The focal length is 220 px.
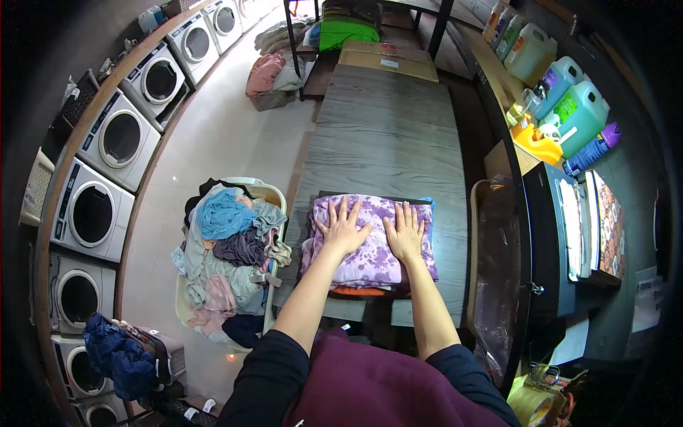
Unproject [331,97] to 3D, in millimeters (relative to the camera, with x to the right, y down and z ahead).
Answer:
(-25, -509, 752)

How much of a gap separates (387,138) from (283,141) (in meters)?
1.033

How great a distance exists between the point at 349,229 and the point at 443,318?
0.289 metres

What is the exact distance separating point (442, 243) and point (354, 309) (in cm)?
34.1

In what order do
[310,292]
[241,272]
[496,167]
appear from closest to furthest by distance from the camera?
1. [310,292]
2. [241,272]
3. [496,167]

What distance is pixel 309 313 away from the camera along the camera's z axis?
337 mm

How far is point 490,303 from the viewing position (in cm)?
58.1

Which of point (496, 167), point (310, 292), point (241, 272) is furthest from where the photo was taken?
point (496, 167)

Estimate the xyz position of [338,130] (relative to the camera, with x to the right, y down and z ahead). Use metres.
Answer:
(0.002, -0.342, 0.722)

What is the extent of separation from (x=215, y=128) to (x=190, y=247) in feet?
4.787

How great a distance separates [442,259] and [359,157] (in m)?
0.428

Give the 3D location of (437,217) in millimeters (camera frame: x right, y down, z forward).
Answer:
(322, -30, 664)

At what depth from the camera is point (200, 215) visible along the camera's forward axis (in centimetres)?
56.1

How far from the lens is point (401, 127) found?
0.736 meters

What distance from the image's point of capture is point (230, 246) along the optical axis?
0.561 metres

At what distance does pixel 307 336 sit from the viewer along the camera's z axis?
31.9 centimetres

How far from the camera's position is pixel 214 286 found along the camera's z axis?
558mm

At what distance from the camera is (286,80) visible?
1.291 meters

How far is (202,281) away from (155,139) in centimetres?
173.9

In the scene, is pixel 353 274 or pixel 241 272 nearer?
pixel 353 274

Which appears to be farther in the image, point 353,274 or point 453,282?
point 453,282

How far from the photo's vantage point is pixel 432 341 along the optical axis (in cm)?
32.9

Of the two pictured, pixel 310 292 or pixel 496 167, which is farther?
pixel 496 167
